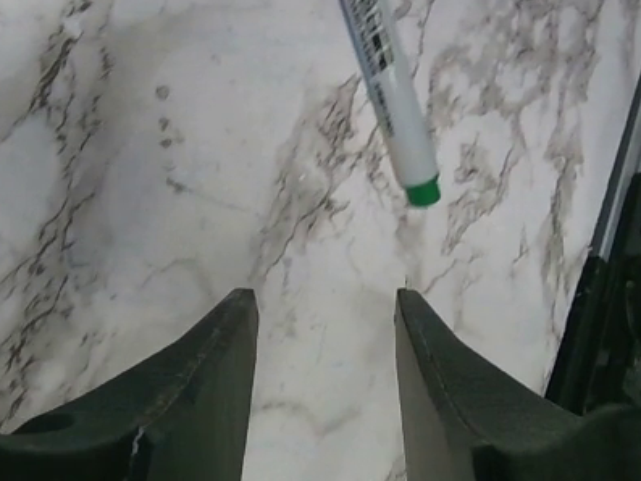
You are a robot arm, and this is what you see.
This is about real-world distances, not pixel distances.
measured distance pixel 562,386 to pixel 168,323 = 0.258 m
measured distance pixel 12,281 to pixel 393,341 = 0.167 m
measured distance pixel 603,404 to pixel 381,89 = 0.329 m
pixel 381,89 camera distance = 0.144 m
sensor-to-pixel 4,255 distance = 0.205 m
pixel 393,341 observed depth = 0.301 m
